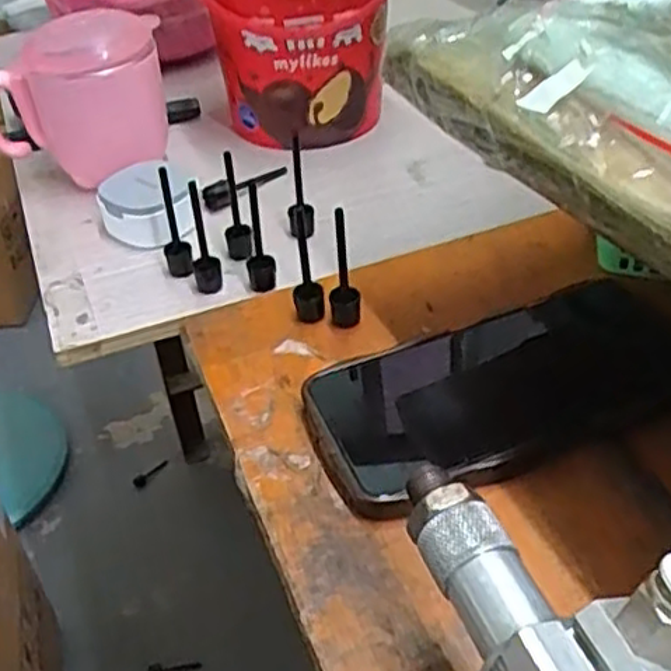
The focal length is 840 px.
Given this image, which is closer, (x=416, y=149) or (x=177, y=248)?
(x=177, y=248)

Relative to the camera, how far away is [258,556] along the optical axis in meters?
1.113

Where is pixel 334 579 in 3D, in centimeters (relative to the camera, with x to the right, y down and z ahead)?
(-0.1, 8.8, 30.7)

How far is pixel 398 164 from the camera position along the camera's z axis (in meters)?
0.532

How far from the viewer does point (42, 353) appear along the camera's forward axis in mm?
1502

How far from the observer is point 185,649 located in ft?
3.418

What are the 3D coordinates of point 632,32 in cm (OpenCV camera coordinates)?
(10.5, -10.7, 29.3)

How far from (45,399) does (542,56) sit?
1.305 meters

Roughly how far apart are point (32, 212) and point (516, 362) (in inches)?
12.47

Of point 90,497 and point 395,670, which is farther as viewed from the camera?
point 90,497

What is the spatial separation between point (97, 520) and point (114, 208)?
0.859m

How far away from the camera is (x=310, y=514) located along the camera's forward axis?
32.8cm

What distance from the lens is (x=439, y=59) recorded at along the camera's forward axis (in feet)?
1.066

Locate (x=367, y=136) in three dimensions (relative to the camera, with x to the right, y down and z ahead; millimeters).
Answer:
(22, -136, 566)

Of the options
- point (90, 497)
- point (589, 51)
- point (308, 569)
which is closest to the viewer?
point (589, 51)

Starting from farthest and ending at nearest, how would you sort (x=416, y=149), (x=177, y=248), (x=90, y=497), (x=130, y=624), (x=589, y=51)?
(x=90, y=497) > (x=130, y=624) > (x=416, y=149) > (x=177, y=248) > (x=589, y=51)

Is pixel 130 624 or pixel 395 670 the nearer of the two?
pixel 395 670

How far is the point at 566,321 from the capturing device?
0.515 m

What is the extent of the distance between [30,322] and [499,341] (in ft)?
3.947

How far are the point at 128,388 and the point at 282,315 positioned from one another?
108.1 centimetres

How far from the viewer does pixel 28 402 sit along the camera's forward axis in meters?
1.400

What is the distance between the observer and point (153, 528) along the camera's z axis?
1190mm

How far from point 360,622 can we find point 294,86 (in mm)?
347
